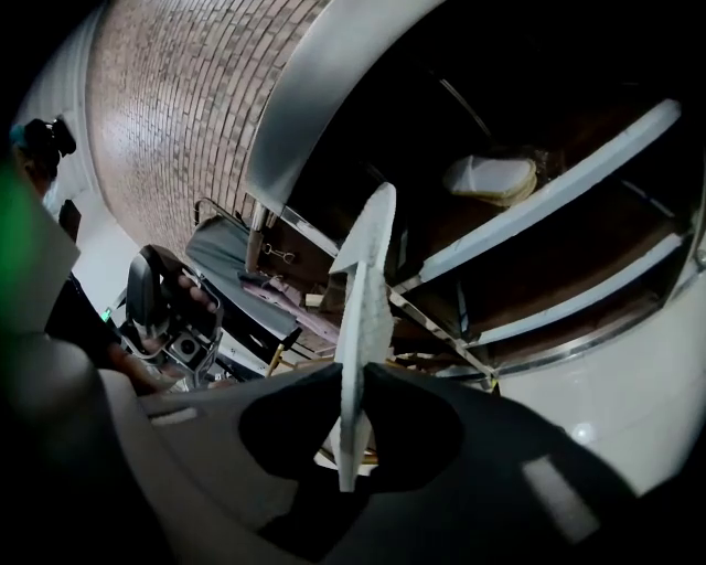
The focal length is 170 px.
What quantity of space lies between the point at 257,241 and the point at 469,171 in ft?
1.375

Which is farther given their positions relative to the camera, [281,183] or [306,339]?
[306,339]

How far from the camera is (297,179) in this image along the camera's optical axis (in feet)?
0.602

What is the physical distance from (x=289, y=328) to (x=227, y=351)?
229.6 cm

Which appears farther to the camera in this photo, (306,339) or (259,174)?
(306,339)

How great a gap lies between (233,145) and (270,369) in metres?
1.116

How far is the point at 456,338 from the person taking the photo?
16.42 inches

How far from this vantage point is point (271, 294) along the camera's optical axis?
603 mm

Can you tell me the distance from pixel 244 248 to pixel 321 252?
0.527 metres

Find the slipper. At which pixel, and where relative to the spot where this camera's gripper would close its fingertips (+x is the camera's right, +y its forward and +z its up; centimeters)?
(367,276), offset (1.5, 0.0, 5.7)

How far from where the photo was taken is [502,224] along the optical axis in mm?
176

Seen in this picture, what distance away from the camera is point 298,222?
232 mm

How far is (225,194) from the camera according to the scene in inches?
28.83

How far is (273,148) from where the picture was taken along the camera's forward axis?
156 millimetres

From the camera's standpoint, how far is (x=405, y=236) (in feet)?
1.296

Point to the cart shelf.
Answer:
[574,155]

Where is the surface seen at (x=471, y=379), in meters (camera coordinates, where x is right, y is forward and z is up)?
(0.490, 0.561, -0.406)

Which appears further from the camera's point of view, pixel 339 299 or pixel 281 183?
pixel 339 299

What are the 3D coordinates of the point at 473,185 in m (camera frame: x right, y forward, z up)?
(0.204, 0.227, 0.166)
